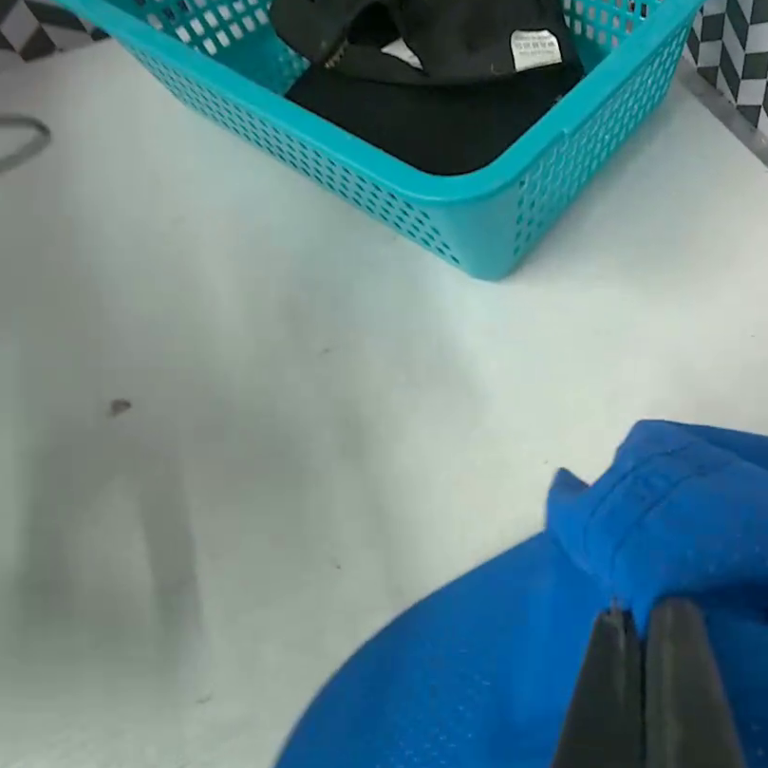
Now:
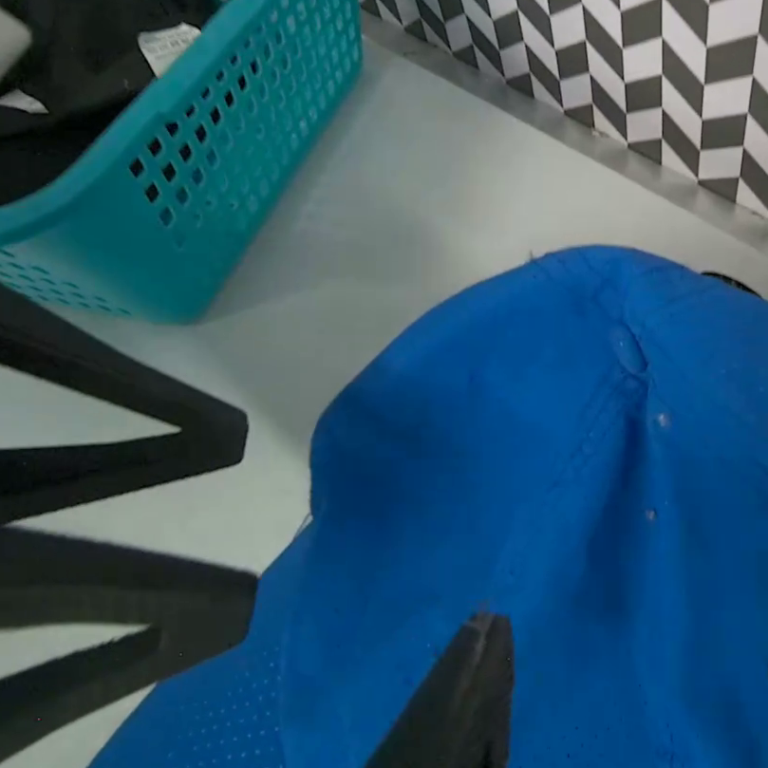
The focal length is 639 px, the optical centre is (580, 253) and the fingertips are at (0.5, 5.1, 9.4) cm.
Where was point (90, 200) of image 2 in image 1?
[502, 191]
